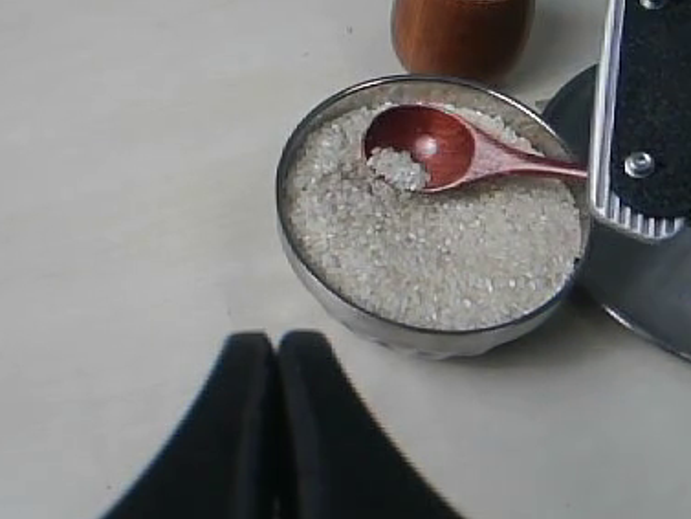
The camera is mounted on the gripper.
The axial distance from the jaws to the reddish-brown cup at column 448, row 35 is 360 millimetres.
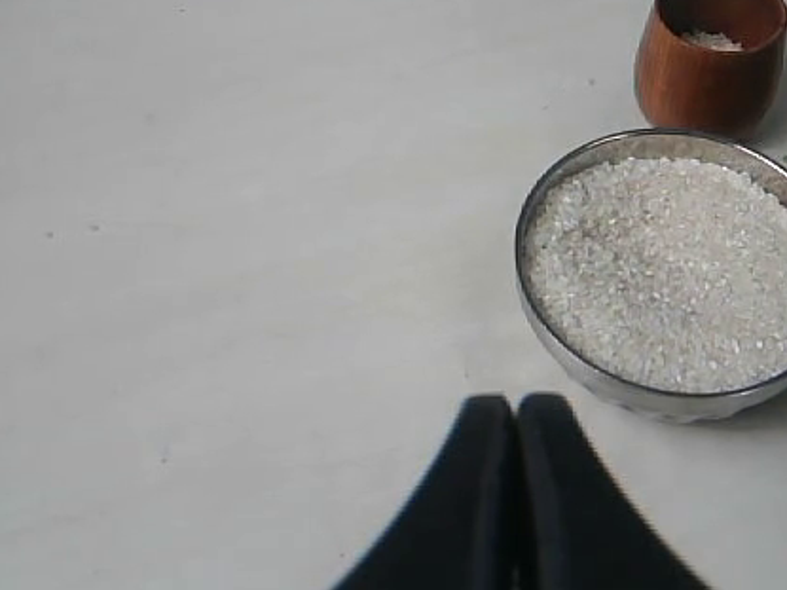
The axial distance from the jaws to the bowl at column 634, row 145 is 324 millimetres.
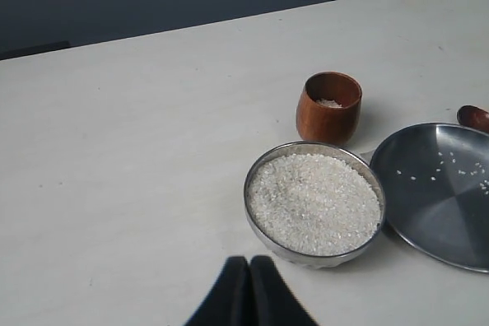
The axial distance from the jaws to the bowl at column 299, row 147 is 325 millimetres.
